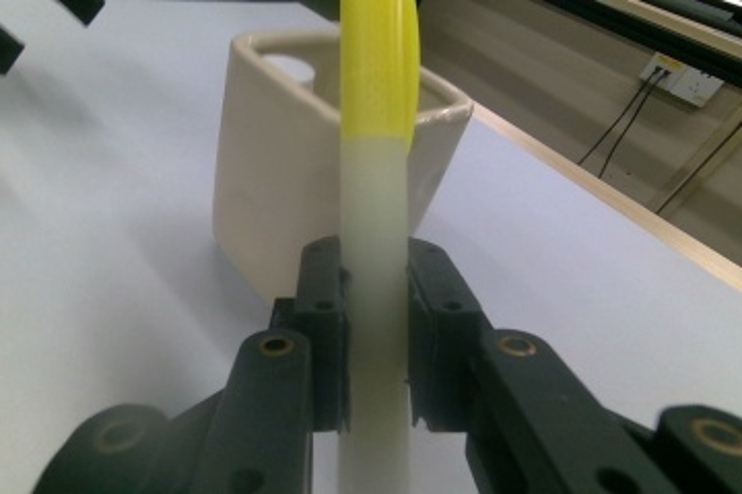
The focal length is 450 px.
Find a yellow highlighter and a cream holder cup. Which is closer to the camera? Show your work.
Yellow highlighter: at (378, 21), depth ≈ 9.0 cm
Cream holder cup: at (275, 194), depth ≈ 17.0 cm
Compare the depths: 9.0 < 17.0
Closer to the camera: yellow highlighter
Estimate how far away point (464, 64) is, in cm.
162.5
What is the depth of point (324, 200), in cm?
15.8
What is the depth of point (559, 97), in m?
1.422
